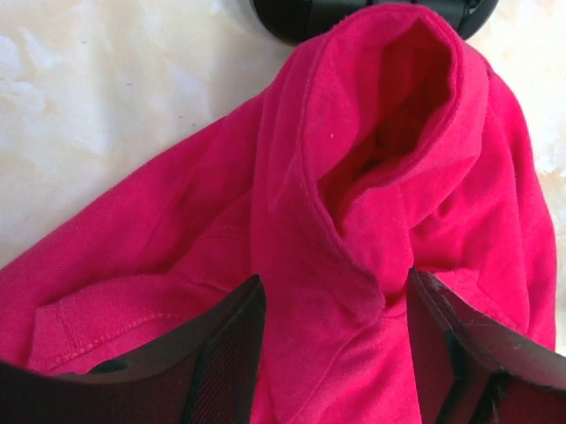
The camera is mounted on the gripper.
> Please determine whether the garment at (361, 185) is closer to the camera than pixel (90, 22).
Yes.
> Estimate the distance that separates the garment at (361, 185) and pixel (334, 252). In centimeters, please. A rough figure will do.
Approximately 2 cm.
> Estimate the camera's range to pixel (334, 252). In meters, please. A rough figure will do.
Approximately 0.13 m.
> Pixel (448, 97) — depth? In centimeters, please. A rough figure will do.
Approximately 12 cm.
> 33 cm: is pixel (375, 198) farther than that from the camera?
No.
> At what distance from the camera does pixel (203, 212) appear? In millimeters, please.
Approximately 185 mm.
